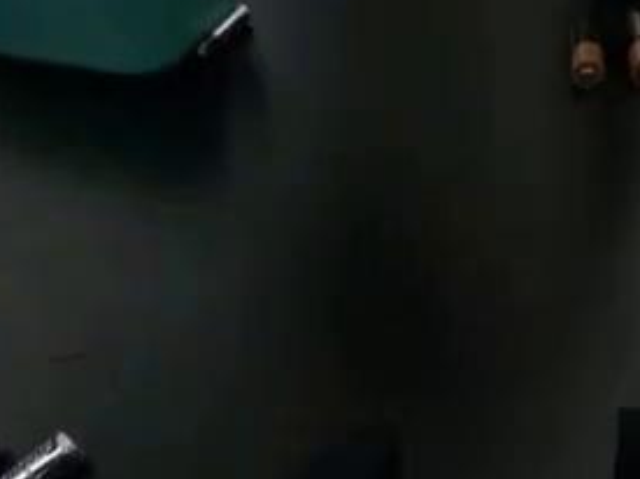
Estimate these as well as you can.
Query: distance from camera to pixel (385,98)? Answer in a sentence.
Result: The z-distance from the camera to pixel (385,98) is 33.7 cm.
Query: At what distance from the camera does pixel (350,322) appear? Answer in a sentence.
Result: From the viewpoint of this photo, pixel (350,322) is 24.3 cm away.
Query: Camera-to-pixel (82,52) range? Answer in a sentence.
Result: The camera sees pixel (82,52) at a depth of 37.6 cm.
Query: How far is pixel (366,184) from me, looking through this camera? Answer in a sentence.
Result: Along the camera's viewing axis, pixel (366,184) is 29.4 cm out.
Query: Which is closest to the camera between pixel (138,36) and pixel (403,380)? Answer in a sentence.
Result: Between pixel (138,36) and pixel (403,380), the one more in the foreground is pixel (403,380).
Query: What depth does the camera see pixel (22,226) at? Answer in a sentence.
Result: From the viewpoint of this photo, pixel (22,226) is 30.5 cm away.
